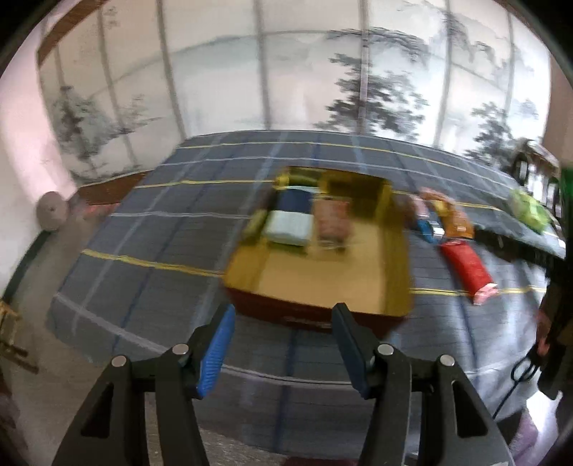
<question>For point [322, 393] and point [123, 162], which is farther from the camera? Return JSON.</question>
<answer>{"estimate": "point [123, 162]"}</answer>
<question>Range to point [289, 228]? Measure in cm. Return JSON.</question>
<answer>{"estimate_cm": 28.7}</answer>
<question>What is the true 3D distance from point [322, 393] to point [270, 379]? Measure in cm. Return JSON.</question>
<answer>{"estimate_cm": 4.9}</answer>
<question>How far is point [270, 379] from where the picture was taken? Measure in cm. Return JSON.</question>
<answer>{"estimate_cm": 17.8}</answer>
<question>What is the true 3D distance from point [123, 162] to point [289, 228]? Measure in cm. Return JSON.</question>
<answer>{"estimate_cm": 162.8}</answer>
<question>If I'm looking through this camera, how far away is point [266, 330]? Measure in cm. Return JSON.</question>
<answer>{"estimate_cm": 21.4}</answer>
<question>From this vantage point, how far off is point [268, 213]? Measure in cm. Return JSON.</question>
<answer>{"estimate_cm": 30.2}</answer>
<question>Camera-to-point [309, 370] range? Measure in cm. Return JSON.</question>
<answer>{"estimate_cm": 18.3}</answer>
